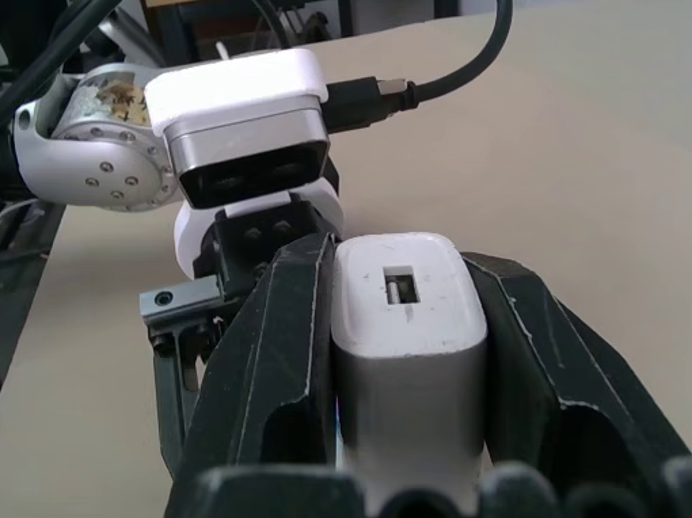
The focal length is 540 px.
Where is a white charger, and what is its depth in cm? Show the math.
Position in the image: (409, 322)
Edges: (337, 375), (484, 372)
Apparent span = sqrt((484 - 337)**2 + (375 - 372)**2) = 147 px
True span ~ 2.1 cm
Depth = focal length * true span / apparent span = 540 * 2.1 / 147 = 7.7 cm
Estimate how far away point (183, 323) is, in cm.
16.5
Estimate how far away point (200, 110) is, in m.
0.13
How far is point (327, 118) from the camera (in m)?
0.17
